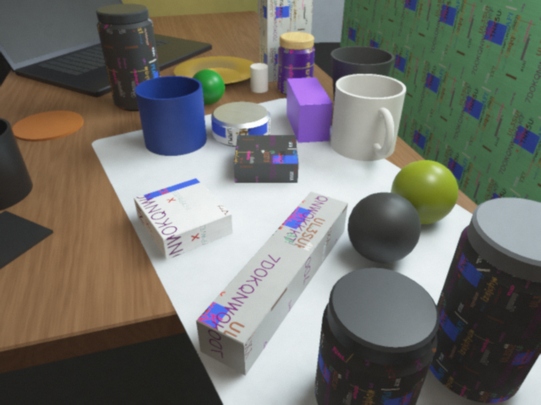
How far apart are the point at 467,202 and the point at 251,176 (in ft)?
0.830

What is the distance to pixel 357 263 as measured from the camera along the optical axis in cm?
41.1

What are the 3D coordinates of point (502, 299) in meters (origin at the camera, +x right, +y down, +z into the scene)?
(0.130, 0.055, 0.240)

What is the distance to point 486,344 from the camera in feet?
0.860

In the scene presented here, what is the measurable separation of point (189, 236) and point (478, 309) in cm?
25.9

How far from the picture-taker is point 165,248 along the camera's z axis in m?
0.405

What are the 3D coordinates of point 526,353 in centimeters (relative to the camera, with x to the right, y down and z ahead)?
(15.5, 9.2, 26.0)

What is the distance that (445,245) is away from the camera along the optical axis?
1.420 ft

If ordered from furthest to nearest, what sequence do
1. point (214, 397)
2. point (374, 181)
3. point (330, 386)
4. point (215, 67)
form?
1. point (214, 397)
2. point (215, 67)
3. point (374, 181)
4. point (330, 386)

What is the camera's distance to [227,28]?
3.718ft

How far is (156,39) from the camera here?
3.275 feet

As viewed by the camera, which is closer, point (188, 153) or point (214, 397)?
point (188, 153)

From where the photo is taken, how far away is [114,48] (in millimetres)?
634

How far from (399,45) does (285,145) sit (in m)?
0.742

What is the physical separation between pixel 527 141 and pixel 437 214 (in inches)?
18.89

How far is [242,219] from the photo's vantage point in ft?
1.528

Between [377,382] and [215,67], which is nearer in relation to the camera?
[377,382]
